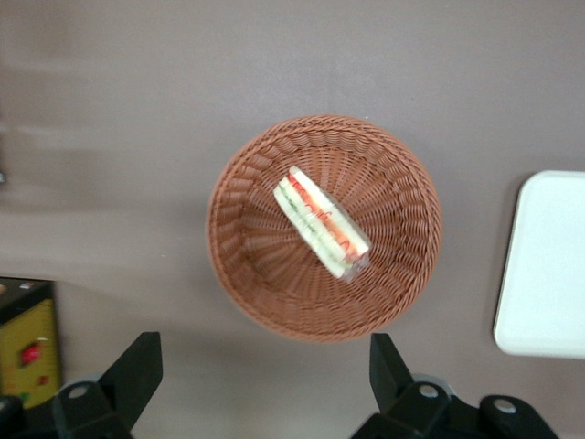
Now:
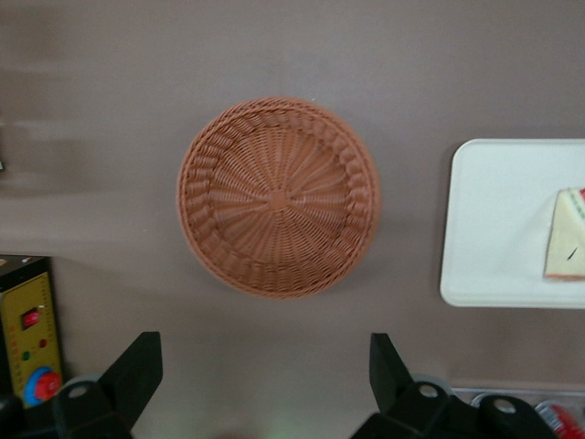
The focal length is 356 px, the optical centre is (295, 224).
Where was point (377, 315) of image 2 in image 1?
[420, 359]
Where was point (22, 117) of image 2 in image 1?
[28, 122]
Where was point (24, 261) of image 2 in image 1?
[23, 287]
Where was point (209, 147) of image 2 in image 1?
[247, 168]
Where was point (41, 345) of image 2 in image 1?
[41, 382]
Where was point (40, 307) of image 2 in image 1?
[40, 340]
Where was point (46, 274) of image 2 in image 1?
[48, 302]
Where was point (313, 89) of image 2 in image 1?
[367, 105]
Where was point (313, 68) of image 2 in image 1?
[369, 81]
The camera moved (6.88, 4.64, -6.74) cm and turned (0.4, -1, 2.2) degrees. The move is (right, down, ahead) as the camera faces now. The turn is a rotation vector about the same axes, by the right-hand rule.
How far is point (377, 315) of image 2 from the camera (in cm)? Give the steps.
Match in image 1: (420, 359)
Lens distortion: small
Without the rotation = (420, 359) rotated by (-0.4, 1, -2.2) degrees = (433, 358)
Parallax in x = 433 − 377 = 56 px
Pixels from centre = 433 − 295 = 138 px
Depth = (focal length × move right − pixels from centre × move ahead) ÷ parallax = (356 × 6.88 − 138 × (-6.74)) ÷ 56 = (2449.28 − (-930.12)) ÷ 56 = 3379.4 ÷ 56 = 60.3 cm
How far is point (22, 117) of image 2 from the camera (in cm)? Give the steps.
Match in image 1: (28, 122)
Lens distortion: small
Without the rotation = (28, 122) rotated by (-0.4, 1, -2.2) degrees = (34, 136)
Parallax in y = 136 − 117 = 19 px
Pixels from centre = 136 − 224 = -88 px
Depth = (focal length × move down − pixels from centre × move ahead) ÷ parallax = (356 × 4.64 − (-88) × (-6.74)) ÷ 19 = (1651.84 − 593.12) ÷ 19 = 1058.72 ÷ 19 = 55.7 cm
